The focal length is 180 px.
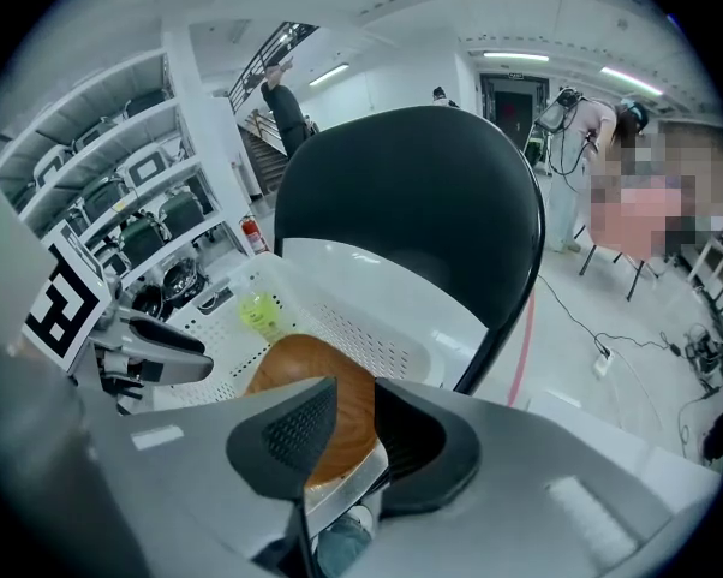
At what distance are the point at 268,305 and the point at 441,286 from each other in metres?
0.252

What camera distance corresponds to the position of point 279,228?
35.8 cm

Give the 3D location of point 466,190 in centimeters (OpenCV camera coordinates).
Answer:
(9.2, -8.5, 13.5)

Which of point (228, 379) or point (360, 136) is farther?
point (228, 379)

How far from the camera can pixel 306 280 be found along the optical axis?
0.239 m

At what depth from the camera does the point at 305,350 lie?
0.953 feet

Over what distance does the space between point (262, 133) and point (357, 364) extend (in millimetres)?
6496

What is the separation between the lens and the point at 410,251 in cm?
19.3

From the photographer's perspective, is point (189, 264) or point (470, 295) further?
point (189, 264)

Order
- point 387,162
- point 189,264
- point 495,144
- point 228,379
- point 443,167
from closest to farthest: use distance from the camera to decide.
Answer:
point 495,144
point 443,167
point 387,162
point 228,379
point 189,264

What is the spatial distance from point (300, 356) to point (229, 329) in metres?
0.161

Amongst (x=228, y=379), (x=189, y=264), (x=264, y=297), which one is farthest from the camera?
(x=189, y=264)

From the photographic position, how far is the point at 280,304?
1.190 ft

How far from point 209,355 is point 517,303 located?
46.9cm

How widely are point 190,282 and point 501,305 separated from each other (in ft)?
5.236

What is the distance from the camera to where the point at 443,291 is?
0.174 m

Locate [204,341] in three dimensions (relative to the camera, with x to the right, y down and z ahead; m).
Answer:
(-0.295, 0.101, 0.270)

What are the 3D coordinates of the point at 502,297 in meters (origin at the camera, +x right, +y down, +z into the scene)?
(0.117, 0.007, 0.130)

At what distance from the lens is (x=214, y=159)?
39.81 inches

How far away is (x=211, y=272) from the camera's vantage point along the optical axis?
4.361ft

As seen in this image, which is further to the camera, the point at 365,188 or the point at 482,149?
the point at 365,188

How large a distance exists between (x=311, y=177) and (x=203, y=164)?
60.17 inches

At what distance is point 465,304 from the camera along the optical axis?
15.9 centimetres
